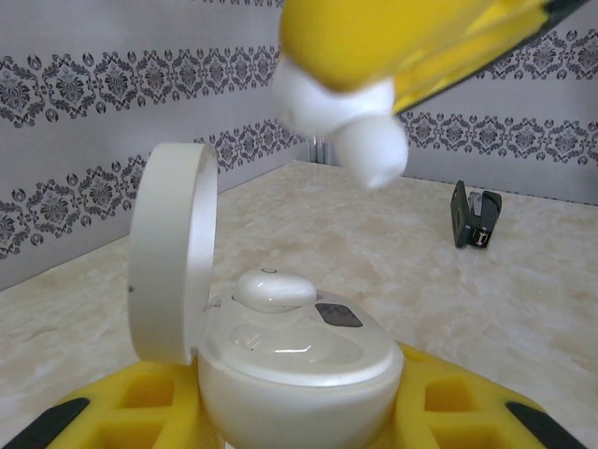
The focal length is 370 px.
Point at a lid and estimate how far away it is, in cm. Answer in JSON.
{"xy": [173, 226], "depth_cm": 6.2}
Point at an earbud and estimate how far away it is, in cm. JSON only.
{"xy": [266, 290], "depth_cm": 8.6}
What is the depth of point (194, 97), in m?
0.575
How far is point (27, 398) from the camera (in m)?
0.278
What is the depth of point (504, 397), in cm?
6.8
